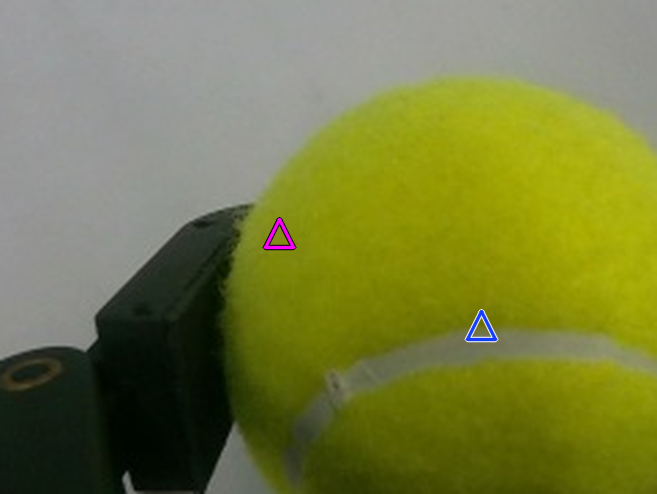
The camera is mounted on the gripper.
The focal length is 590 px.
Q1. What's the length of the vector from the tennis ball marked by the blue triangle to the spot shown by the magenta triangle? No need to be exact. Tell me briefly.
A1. Best guess: 27 mm.

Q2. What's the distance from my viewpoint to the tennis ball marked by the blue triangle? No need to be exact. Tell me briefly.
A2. 59 mm, roughly.

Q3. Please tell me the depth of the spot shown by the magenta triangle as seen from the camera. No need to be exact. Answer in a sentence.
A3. The spot shown by the magenta triangle sits about 73 mm away.

